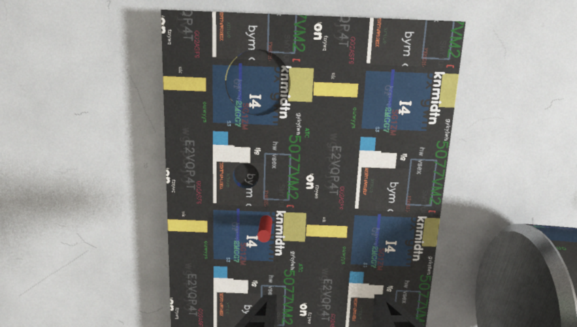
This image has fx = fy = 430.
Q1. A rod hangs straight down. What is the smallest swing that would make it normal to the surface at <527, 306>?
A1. 90 deg

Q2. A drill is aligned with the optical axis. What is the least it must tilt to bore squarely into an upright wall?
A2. 76 deg

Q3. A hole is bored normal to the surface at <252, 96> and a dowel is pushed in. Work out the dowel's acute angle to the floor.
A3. 90 deg

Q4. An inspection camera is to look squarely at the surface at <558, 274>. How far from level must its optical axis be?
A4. 25 deg

